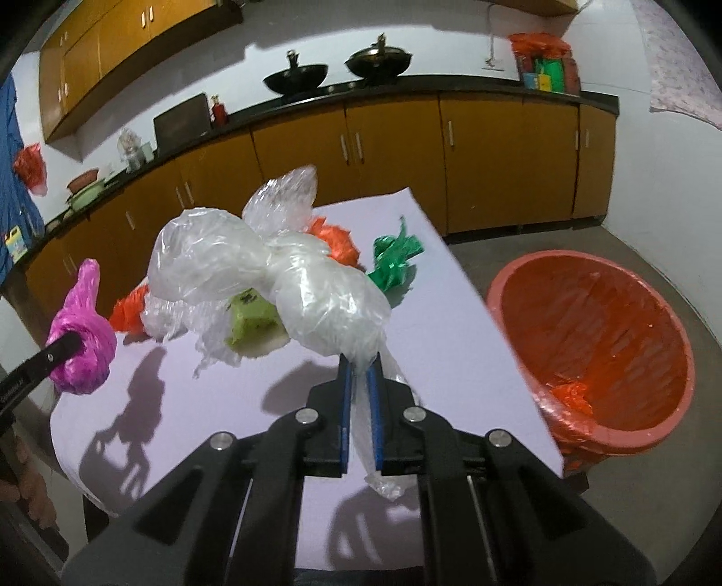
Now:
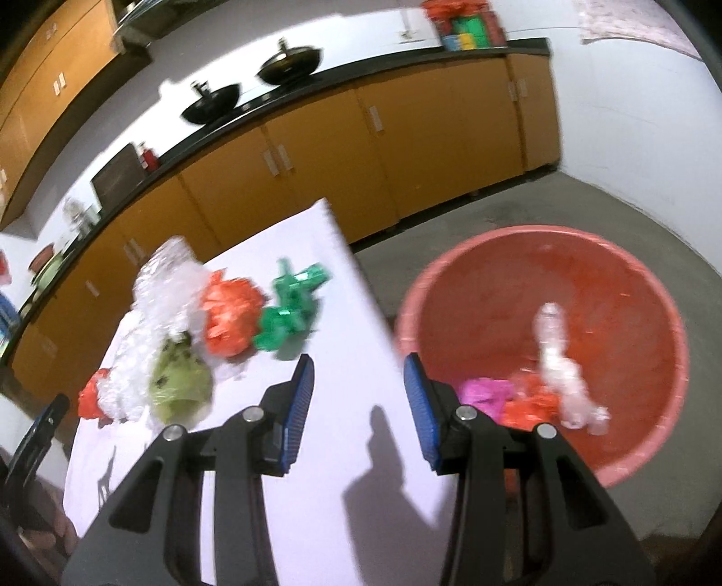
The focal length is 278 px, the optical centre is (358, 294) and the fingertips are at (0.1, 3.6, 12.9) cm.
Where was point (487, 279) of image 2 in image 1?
[544, 290]
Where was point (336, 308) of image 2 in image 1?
[430, 275]
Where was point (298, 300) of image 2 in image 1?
[402, 259]
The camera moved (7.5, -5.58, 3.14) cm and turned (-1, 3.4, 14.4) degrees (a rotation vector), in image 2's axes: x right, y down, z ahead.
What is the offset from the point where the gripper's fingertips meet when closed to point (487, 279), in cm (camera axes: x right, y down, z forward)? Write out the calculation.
In image 1: (544, 290)
Lens distortion: too large to triangulate
Estimated depth ≈ 30.2 cm
Right of the camera ≈ 15.1 cm
Down from the camera ≈ -1.7 cm
Offset = (right, down, depth) - fingertips = (15.1, -1.7, 30.2) - (0.1, 3.6, 12.9) = (15.0, -5.3, 17.3) cm
Between the fingers? no
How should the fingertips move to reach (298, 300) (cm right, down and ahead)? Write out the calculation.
In image 1: (402, 259)
Lens distortion: small
Corrected for the turn = (402, 259) rotated by (1, -3.4, -14.4) degrees = (375, 247)
Shift in x = 375 - 298 = 77 px
Pixels from centre = 375 - 358 = 17 px
Depth = (focal length · move right - pixels from centre · move ahead) / shift = (278 · 7.5 - 17 · 3.14) / 77 = (2085 - 53.38) / 77 = 2031.62 / 77 = 26.4 cm
Right of the camera = (x - centre x) · depth / focal length = (298 - 358) · 26.4 / 278 = -5.7 cm
Down from the camera = (y - centre y) · depth / focal length = (300 - 294) · 26.4 / 278 = 0.6 cm
Offset = (right, down, depth) - fingertips = (-5.7, 0.6, 26.4) - (0.1, 3.6, 12.9) = (-5.8, -3.0, 13.5) cm
Between the fingers? no
